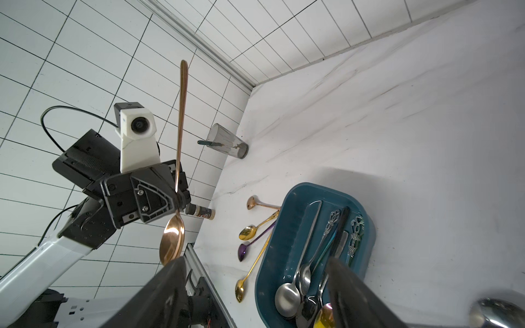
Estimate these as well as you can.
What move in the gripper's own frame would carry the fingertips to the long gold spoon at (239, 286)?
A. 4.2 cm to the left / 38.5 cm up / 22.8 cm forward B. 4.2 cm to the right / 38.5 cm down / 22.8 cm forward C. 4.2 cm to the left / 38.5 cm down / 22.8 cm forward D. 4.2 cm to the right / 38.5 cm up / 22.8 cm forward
C.
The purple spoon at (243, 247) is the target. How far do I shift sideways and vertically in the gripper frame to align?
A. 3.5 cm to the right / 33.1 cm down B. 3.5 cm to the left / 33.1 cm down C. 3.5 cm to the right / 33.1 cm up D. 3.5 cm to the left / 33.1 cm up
B.
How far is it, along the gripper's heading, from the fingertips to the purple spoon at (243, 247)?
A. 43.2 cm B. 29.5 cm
B.
